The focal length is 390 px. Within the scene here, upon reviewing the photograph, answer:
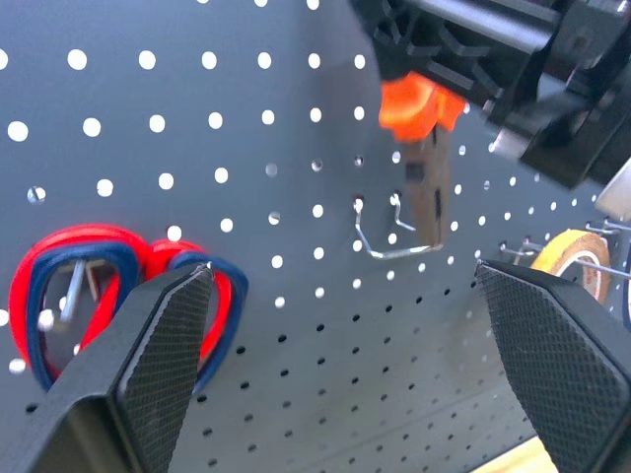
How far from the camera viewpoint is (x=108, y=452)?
5.9 centimetres

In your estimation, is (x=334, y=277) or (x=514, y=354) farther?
(x=334, y=277)

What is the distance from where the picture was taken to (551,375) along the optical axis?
7.3 centimetres

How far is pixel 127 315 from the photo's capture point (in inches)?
2.87

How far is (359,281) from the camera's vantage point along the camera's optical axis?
235 millimetres

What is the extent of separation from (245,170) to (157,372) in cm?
12.9

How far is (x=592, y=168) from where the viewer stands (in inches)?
4.34

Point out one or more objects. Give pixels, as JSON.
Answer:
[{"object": "bare wire hook", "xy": [391, 253]}]

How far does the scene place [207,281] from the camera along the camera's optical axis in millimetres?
97

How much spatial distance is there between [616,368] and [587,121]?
7.4cm

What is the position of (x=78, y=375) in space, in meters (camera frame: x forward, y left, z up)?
(0.061, 0.038, -0.022)

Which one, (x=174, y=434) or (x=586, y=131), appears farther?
(x=586, y=131)

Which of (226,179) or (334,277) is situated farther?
(334,277)

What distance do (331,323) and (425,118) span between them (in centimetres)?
14.1

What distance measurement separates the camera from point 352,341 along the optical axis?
0.250 metres

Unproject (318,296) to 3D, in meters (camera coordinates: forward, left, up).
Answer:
(0.225, -0.002, -0.034)

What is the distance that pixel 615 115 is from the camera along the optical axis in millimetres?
99

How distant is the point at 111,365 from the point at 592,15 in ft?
0.413
